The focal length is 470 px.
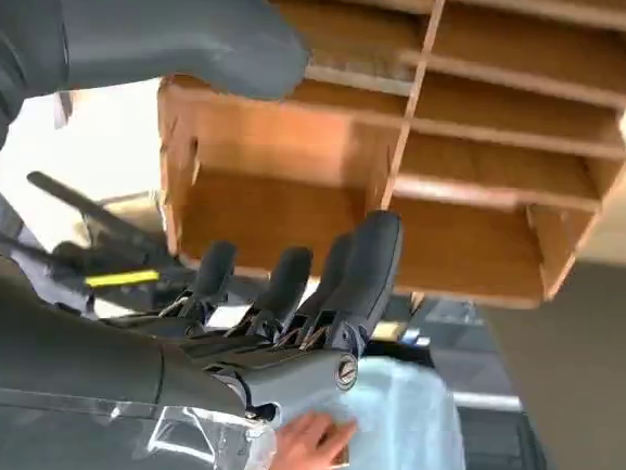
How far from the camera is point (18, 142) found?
37.0cm

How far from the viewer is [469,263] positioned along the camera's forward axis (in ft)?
0.877

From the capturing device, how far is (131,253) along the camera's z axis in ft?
1.380

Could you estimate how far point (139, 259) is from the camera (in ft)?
1.367

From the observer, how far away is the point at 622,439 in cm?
26.7
